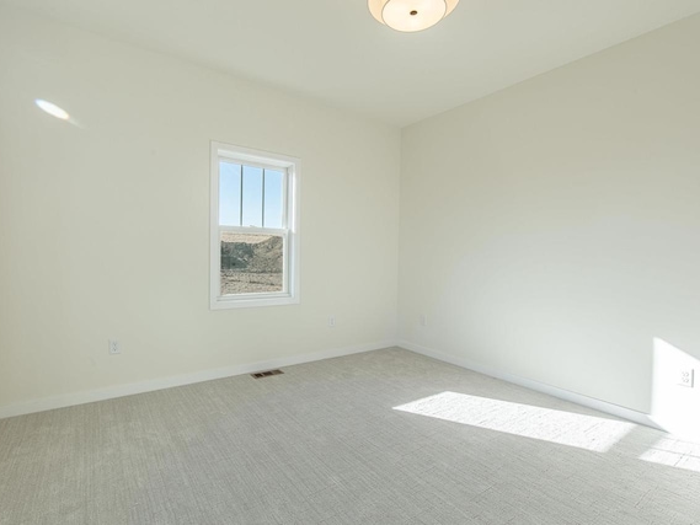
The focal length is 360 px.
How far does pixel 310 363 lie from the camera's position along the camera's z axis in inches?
150

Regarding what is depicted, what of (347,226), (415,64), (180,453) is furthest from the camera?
(347,226)

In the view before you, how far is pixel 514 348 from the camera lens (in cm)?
336

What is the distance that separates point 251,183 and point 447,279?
2.32 m

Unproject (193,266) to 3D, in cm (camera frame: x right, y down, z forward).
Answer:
(-139, 3, 317)

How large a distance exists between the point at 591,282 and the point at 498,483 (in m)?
1.79

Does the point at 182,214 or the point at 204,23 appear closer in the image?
the point at 204,23

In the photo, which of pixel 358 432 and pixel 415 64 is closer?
pixel 358 432

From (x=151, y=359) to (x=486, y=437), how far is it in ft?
8.63

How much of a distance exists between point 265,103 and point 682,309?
3730 mm

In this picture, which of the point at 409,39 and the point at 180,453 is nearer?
the point at 180,453

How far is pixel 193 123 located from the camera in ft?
10.2

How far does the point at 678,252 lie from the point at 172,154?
3.85 m

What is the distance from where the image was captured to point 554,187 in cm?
308

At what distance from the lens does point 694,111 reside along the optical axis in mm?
2364

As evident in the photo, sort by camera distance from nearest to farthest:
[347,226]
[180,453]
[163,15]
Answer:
[180,453], [163,15], [347,226]

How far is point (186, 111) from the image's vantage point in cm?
308

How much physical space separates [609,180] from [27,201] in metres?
4.23

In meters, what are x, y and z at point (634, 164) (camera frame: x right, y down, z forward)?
(2.06, -0.71, 2.63)

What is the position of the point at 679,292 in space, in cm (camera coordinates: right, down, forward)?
(220, 20, 243)

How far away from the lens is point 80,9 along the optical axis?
2.41m

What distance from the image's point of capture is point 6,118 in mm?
2397

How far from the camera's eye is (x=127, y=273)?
112 inches
